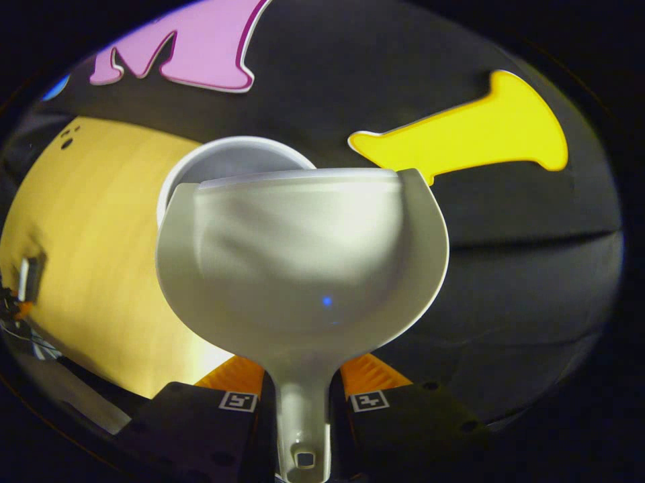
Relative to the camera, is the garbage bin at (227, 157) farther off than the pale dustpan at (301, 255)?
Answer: yes
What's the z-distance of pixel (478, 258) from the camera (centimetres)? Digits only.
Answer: 44.8
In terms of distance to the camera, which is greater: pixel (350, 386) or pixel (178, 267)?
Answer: pixel (178, 267)
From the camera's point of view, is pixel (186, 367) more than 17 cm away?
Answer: yes
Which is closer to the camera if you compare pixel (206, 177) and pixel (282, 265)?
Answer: pixel (282, 265)
